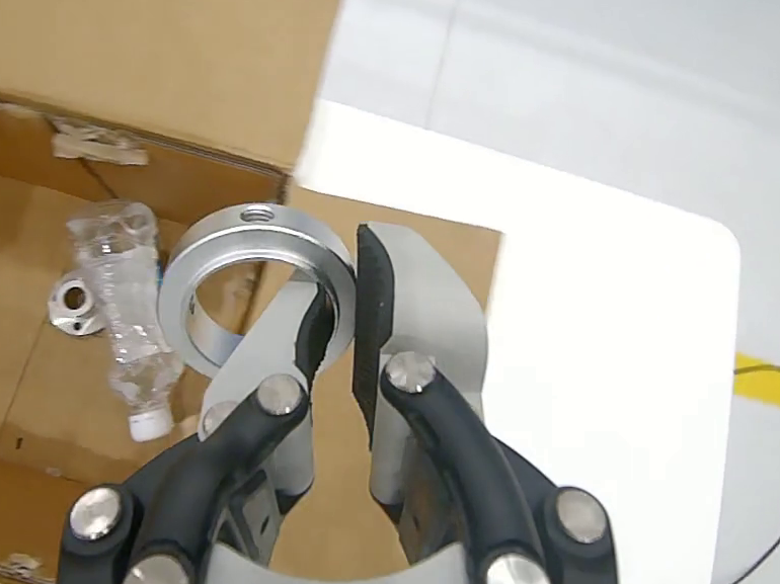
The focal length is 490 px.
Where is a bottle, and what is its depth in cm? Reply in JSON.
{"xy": [125, 309], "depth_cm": 37.0}
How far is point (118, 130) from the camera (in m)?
0.288
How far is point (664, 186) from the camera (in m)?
1.187
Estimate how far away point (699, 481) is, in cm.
41.6
